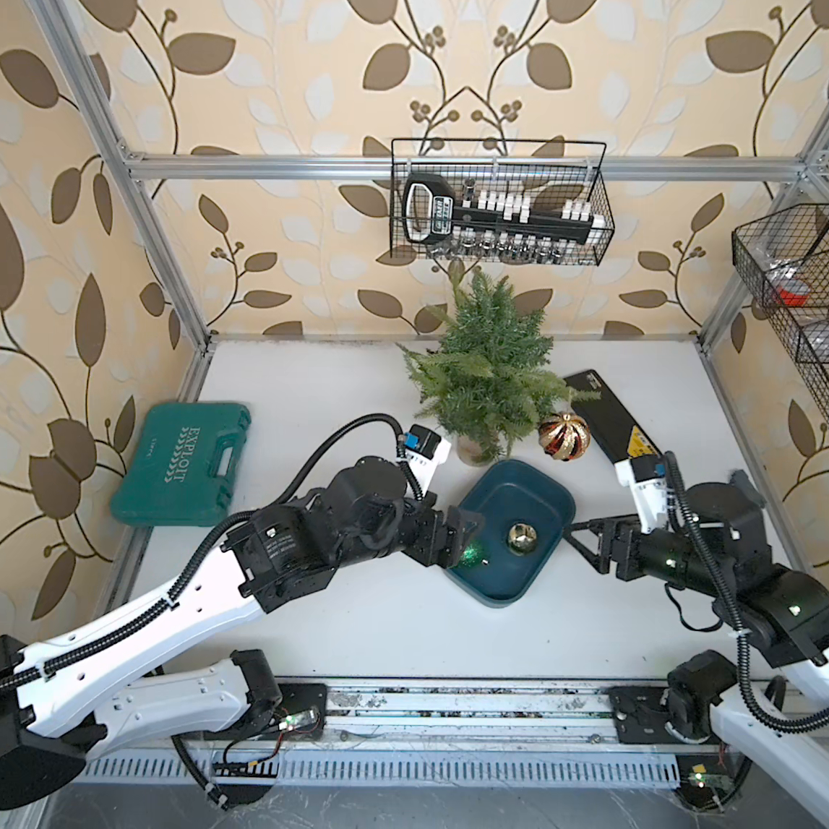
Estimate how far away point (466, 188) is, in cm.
82.1
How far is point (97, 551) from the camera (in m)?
0.899
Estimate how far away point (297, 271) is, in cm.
113.2
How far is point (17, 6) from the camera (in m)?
0.741
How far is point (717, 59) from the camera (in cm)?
81.9
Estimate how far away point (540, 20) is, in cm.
78.2
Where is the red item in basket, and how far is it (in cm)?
(786, 298), 83.3 cm
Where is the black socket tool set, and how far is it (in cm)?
(437, 210), 85.9 cm
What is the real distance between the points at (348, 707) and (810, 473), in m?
0.880
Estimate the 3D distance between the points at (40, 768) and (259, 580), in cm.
20.4
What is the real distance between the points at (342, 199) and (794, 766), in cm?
103.0
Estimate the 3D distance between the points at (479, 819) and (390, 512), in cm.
48.5
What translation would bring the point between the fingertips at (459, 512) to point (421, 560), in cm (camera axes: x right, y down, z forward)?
-4.9, 3.3, -9.1
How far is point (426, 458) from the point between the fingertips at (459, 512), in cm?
12.5
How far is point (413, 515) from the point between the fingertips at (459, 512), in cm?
13.0
